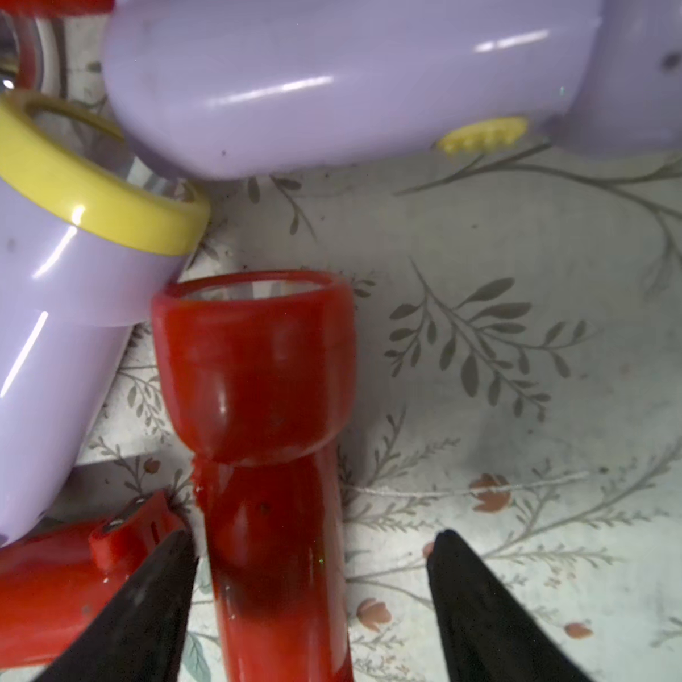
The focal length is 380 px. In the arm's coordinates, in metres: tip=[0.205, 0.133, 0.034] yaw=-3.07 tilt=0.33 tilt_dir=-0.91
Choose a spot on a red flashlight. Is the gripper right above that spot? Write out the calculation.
Red flashlight: pixel (256, 335)
Spot straight below the gripper: (318, 552)
Gap right in the picture ≈ -0.009 m
Gap up in the picture ≈ 0.055 m
Picture right, in the arm's axes = (cos(yaw), sin(yaw)) = (cos(-3.07), sin(-3.07)) = (-0.997, -0.072)
Picture up, in the arm's axes = (-sin(yaw), cos(yaw)) = (0.072, -0.997)
Move = gap right · picture right + gap up · picture up = -0.009 · (-0.997, -0.072) + 0.055 · (0.072, -0.997) = (0.013, -0.054) m
Target = tip + move = (0.205, 0.133) + (0.013, -0.054) = (0.218, 0.079) m
Length of the move = √(0.013² + (-0.054)²) = 0.056 m
Lined up (within 0.02 m)? 0.056 ≥ 0.02, so no
